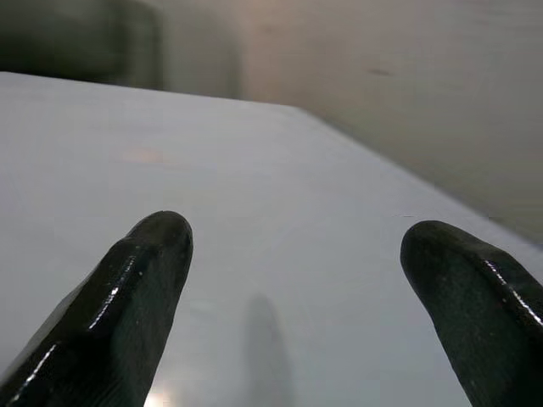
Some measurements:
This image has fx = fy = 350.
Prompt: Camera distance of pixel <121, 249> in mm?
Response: 72 mm

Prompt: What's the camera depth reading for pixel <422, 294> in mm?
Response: 93 mm

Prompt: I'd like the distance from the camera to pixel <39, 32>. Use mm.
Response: 1028 mm

